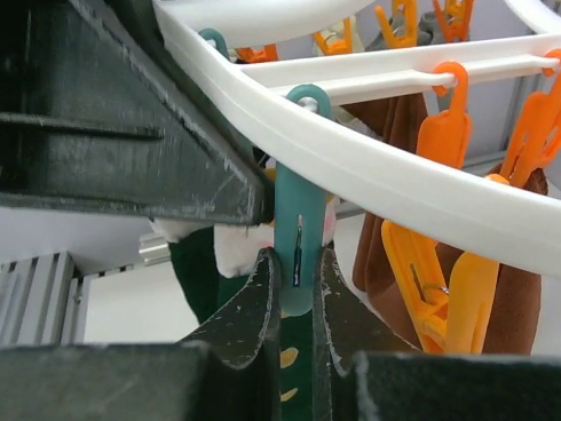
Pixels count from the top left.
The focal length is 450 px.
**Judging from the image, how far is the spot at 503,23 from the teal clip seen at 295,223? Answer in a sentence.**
I'd say 61.6 cm.

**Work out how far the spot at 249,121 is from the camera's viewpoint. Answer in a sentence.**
The depth is 12.0 cm.

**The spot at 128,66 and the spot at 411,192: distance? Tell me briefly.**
About 8.2 cm apart.

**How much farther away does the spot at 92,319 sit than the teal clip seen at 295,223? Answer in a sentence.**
My estimate is 46.0 cm.

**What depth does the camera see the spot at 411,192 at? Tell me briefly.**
Approximately 9.9 cm.

